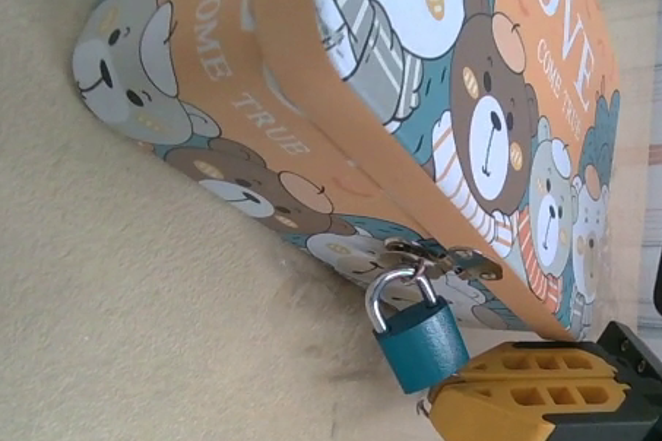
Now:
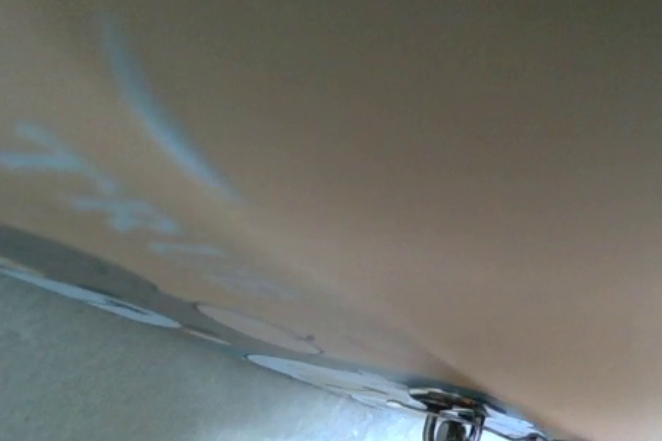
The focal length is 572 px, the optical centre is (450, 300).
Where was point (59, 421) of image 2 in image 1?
[183, 338]
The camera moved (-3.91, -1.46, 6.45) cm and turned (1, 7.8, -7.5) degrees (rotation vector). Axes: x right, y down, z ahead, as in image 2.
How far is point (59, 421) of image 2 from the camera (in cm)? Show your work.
Match in image 1: (183, 338)
Lens distortion: small
With the camera's turn undone = (183, 338) rotated by (-1, -7.8, 7.5) degrees = (77, 308)
Parallax in y = 308 - 421 = -113 px
Pixels from centre = 308 - 300 = 8 px
Depth = (focal length * move down - pixels from centre * move ahead) / parallax = (572 * (-1.46) - 8 * 6.45) / (-113) = (-835.12 - 51.6) / (-113) = -886.72 / (-113) = 7.8 cm
